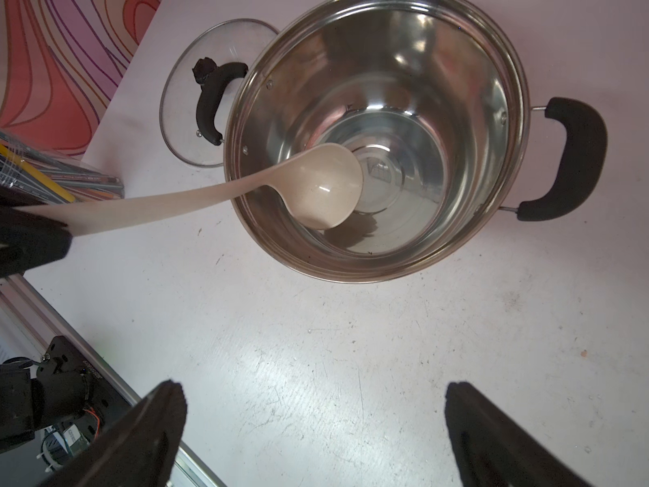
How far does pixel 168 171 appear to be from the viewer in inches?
17.73

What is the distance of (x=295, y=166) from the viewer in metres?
0.269

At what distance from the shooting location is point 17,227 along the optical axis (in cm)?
10.8

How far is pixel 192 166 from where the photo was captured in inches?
17.23

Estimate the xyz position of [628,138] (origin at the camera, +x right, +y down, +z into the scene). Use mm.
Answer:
(311, -100, 284)

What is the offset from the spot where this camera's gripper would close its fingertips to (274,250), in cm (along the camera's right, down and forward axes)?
(-4.4, -4.5, 14.7)

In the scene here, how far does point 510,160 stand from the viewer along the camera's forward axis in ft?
0.671

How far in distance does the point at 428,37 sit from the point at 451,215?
16.0 centimetres

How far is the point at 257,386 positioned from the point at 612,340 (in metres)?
0.377

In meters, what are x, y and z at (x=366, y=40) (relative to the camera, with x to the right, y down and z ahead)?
(0.045, -0.203, 0.292)

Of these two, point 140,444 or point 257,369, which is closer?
point 140,444

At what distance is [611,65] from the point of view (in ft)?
0.984

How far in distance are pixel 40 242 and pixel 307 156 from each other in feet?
0.661

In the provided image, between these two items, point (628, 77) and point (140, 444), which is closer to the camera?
point (140, 444)

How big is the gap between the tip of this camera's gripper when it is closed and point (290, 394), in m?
0.272

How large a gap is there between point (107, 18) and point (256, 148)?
49.1 cm

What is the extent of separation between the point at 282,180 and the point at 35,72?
0.535 m

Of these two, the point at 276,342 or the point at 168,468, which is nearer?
the point at 168,468

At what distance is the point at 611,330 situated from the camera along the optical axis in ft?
0.862

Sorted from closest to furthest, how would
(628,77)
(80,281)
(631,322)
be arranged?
(631,322)
(628,77)
(80,281)

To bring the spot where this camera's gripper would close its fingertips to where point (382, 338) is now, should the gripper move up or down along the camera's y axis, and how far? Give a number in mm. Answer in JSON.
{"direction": "down", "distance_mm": 52}

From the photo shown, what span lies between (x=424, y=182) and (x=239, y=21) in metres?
0.409

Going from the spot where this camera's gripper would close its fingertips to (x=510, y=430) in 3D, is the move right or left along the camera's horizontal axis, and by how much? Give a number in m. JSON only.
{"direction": "right", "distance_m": 0.048}

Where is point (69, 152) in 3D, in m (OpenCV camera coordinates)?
(-0.514, -0.171, 0.536)

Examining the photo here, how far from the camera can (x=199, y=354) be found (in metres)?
0.377

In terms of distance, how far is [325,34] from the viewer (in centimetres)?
28.9

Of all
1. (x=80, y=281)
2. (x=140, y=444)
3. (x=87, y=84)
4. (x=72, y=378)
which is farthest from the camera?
(x=87, y=84)
